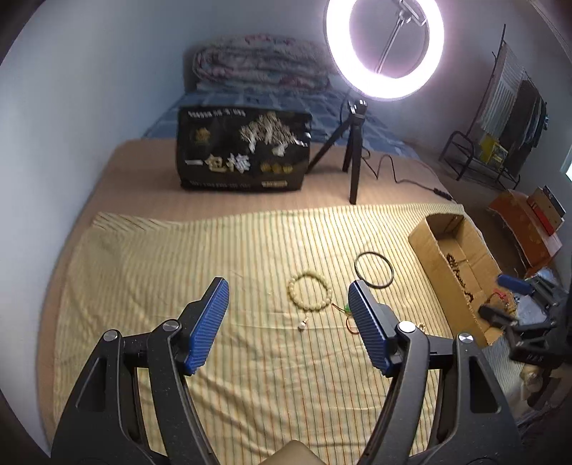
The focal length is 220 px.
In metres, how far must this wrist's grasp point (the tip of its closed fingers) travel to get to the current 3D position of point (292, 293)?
0.153

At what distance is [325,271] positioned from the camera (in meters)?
0.307

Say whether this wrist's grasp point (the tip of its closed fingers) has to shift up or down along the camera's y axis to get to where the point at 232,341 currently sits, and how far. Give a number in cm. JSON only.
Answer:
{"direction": "down", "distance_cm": 9.7}

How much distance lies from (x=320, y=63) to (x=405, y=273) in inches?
40.36

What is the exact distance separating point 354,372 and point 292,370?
0.076 meters

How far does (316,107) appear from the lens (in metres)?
0.902

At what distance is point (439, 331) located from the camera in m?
0.255

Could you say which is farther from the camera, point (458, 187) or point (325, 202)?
point (458, 187)

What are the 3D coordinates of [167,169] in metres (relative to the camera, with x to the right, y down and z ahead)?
(-0.249, -0.117, 0.405)

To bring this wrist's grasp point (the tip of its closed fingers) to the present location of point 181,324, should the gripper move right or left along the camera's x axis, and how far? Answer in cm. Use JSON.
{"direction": "left", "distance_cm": 3.9}

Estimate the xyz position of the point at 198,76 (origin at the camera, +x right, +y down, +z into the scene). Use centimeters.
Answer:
(-42.0, -72.0, 82.2)

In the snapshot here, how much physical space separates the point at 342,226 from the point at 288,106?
69.5 cm

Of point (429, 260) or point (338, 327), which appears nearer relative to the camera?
point (338, 327)

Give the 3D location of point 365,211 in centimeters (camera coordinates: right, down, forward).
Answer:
(15.7, -2.8, 41.5)

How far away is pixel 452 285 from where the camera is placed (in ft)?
0.839

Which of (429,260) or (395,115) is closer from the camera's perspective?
(429,260)

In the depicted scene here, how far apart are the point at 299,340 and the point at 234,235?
0.176 m

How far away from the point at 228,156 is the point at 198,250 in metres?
0.164

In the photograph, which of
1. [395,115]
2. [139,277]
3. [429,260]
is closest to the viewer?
[139,277]

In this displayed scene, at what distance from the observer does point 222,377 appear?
189mm

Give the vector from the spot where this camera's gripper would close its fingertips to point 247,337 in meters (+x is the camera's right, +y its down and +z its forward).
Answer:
(-0.044, 0.093, 0.097)

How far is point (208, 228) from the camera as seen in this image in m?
0.322

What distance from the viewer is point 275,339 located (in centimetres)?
23.1

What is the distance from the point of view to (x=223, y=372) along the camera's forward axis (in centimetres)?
19.4

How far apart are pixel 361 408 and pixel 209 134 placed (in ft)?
1.476

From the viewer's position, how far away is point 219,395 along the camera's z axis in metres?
0.175

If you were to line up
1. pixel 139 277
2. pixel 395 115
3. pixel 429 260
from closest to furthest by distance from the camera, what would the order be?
pixel 139 277
pixel 429 260
pixel 395 115
